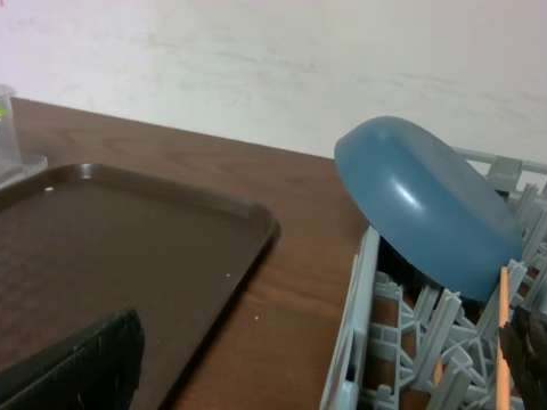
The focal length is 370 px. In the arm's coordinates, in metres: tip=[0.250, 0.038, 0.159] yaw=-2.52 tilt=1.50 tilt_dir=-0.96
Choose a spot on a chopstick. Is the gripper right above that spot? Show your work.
Chopstick: pixel (501, 388)
Spot straight below the gripper: below the picture
Error right in the picture ≈ 0.119 m
Error up in the picture ≈ 0.071 m
Picture right, in the arm's axes = (cos(yaw), sin(yaw)) = (cos(-2.52), sin(-2.52)) = (-0.813, -0.582)
Picture up, in the arm's axes = (-sin(yaw), cos(yaw)) = (0.582, -0.813)
Move = error right × picture right + error up × picture up = 0.119 × (-0.813, -0.582) + 0.071 × (0.582, -0.813) = (-0.055, -0.127) m
Goal = tip + move = (0.250, 0.038) + (-0.055, -0.127) = (0.195, -0.089) m
Distance to move = √((-0.055)² + (-0.127)²) = 0.138 m
Lined up (within 0.02 m)? 0.138 ≥ 0.02, so no
